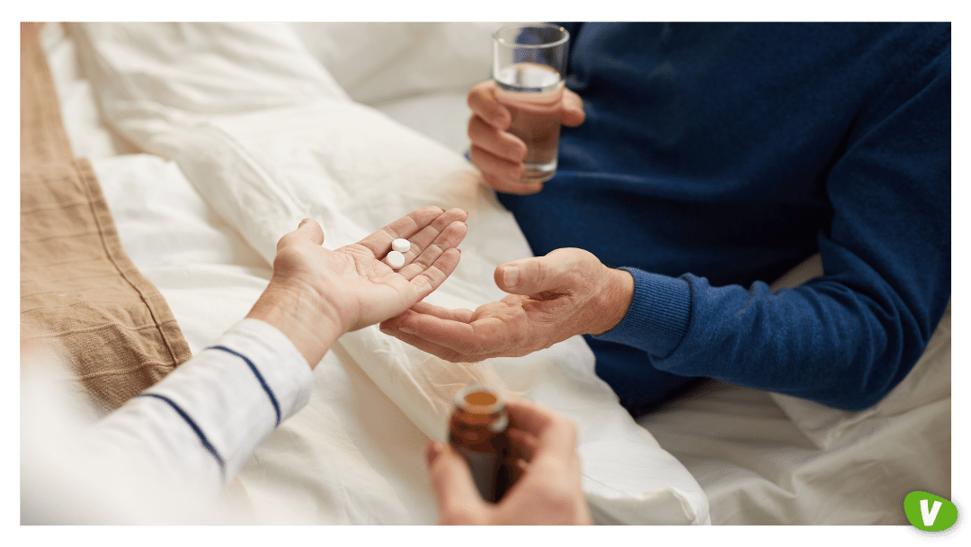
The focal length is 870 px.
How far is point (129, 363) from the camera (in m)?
0.693
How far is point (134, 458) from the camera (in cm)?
55.5
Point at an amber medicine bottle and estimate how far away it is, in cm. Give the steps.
Pixel: (483, 439)
Edge pixels: (470, 386), (497, 500)
Apparent span = sqrt((497 - 470)^2 + (500 - 386)^2) = 117 px
Actual span: about 7.1 cm
Distance from the camera = focal length * actual span / apparent span = 870 * 7.1 / 117 = 52.8 cm
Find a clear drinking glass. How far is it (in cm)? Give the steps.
Pixel: (531, 88)
Edge pixels: (525, 24), (541, 180)
Apparent span = sqrt((541 - 525)^2 + (180 - 24)^2) = 157 px
Actual span: about 14.9 cm
Distance from the camera = focal length * actual span / apparent span = 870 * 14.9 / 157 = 82.6 cm
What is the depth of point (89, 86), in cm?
109.0
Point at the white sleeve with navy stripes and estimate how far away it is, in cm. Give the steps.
Pixel: (211, 408)
Edge pixels: (105, 454), (301, 355)
Apparent span = sqrt((301 - 105)^2 + (454 - 355)^2) = 220 px
Actual span: about 14.6 cm
Distance from the camera = focal length * actual span / apparent span = 870 * 14.6 / 220 = 57.7 cm
